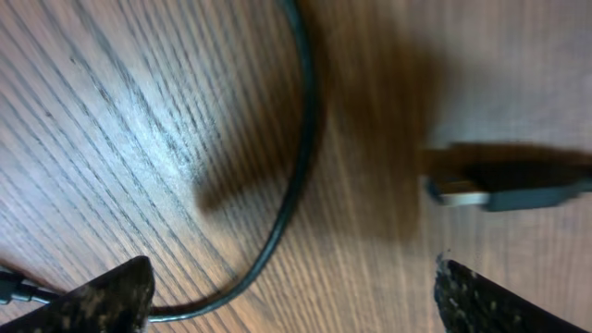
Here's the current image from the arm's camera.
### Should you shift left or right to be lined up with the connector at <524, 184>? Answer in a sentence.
To grasp the connector at <524, 184>, the jaws have to slide right.

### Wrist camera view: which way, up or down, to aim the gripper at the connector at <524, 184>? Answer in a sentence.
To face the connector at <524, 184> head-on, the arm should shift in its camera frame up.

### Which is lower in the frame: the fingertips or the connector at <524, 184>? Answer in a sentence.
In the frame, the fingertips appear lower than the connector at <524, 184>.

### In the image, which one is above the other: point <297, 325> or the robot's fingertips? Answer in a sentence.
The robot's fingertips appear above point <297, 325> in the image.

